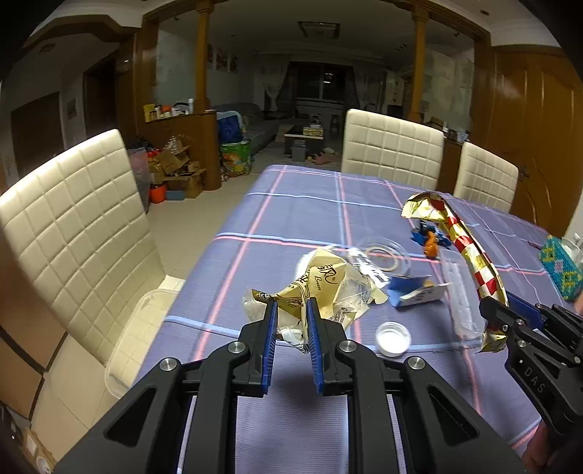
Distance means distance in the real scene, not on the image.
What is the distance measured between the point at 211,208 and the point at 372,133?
166.3cm

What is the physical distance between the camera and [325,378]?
63 millimetres

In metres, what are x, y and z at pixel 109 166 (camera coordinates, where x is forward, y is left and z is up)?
(0.379, 0.440, 0.196)

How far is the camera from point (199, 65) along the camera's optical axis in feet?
4.890

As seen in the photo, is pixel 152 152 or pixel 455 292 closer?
pixel 455 292

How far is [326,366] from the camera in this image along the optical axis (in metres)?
0.068

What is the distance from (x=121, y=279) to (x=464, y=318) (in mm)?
737

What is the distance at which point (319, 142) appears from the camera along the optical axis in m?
3.133

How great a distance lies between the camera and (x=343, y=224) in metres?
0.400

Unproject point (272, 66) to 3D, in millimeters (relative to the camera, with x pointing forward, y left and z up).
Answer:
(4301, 508, 4623)

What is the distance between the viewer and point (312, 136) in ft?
9.985

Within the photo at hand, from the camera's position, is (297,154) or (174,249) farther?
(297,154)

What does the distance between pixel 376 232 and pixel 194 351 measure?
341mm

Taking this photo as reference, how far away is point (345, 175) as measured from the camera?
0.615 m

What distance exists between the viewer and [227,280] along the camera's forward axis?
10.94 inches

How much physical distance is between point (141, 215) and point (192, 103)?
194.1 centimetres

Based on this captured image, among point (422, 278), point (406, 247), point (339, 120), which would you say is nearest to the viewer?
point (422, 278)
